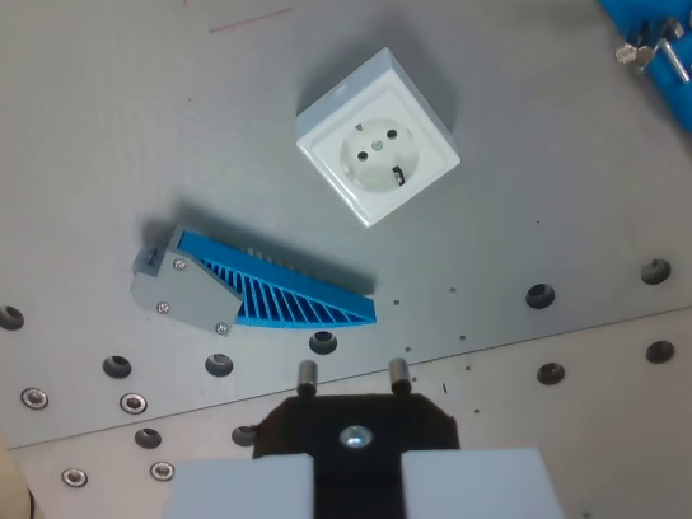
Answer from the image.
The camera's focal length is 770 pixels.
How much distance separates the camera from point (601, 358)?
50.8 cm

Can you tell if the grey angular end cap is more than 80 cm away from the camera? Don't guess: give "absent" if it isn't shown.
no

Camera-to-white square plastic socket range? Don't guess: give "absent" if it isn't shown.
39.8 cm

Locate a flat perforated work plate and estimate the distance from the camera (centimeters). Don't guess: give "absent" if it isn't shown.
(82, 104), 41.9 cm

